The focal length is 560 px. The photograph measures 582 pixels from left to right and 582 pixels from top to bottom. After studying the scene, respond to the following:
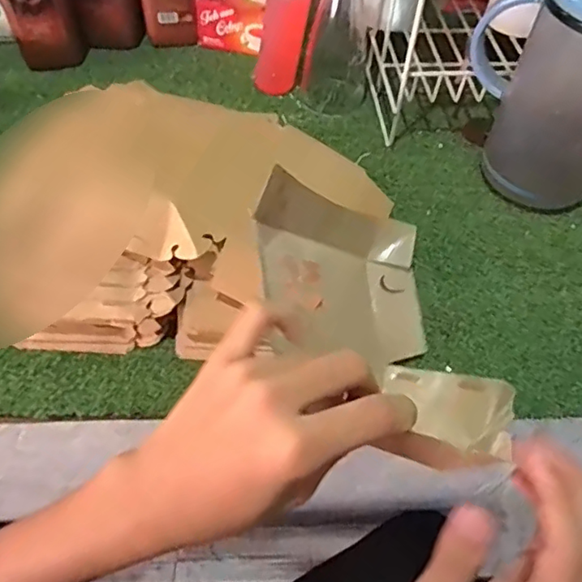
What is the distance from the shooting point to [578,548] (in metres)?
0.251

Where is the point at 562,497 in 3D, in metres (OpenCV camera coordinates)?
(0.118, 0.089, 0.254)

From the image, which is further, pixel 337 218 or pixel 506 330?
pixel 506 330

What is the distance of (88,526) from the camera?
11.15 inches

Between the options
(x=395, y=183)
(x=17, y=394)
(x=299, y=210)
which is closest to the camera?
(x=299, y=210)

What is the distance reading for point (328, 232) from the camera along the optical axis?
0.423 meters

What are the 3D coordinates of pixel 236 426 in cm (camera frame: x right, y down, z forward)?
(-2.4, 5.9, 25.6)

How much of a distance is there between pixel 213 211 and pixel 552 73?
0.337m

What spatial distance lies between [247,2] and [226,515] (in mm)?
635

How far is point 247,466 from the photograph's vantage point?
250mm

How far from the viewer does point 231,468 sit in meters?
0.254

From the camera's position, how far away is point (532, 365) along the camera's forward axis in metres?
0.479

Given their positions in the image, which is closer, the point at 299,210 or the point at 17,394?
the point at 299,210

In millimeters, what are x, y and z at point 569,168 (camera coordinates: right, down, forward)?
(275, -123, 545)

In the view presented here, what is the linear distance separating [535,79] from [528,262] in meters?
0.173

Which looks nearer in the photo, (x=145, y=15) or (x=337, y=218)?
(x=337, y=218)

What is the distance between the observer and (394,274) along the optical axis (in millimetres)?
480

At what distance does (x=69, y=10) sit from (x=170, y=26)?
0.124 meters

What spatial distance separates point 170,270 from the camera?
1.438 feet

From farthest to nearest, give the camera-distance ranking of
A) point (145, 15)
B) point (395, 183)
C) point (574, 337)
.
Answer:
1. point (145, 15)
2. point (395, 183)
3. point (574, 337)

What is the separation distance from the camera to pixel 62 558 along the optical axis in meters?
0.285

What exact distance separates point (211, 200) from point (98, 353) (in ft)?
0.524

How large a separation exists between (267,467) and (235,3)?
2.058 ft
